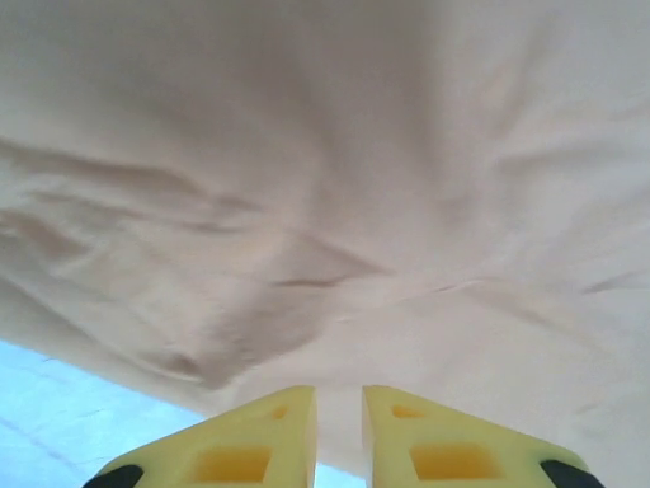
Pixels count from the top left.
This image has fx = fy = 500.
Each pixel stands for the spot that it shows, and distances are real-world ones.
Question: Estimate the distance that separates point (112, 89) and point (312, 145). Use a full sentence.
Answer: A straight line from point (112, 89) to point (312, 145) would be 51 mm long.

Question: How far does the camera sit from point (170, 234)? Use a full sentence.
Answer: Relative to the camera, point (170, 234) sits at a depth of 136 mm.

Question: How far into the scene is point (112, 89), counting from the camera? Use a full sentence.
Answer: Point (112, 89) is at a depth of 115 mm.

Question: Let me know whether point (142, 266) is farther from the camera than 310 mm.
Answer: no

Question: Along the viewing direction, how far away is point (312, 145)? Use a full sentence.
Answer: Measured from the camera, point (312, 145) is 134 mm away.

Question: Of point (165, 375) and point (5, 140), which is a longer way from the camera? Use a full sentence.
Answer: Between point (165, 375) and point (5, 140), the more distant from the lens is point (165, 375).

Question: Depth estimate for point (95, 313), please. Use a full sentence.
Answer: The distance from the camera to point (95, 313) is 142 mm.

